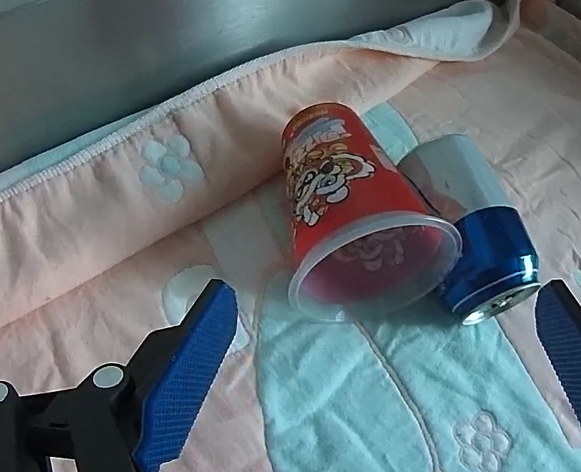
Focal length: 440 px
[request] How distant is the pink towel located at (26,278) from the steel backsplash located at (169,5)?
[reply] 6.7 inches
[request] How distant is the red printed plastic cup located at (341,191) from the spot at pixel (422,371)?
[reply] 4.6 inches
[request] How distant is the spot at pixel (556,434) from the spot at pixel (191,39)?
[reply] 13.6 inches
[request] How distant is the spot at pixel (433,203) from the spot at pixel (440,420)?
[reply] 5.1 inches
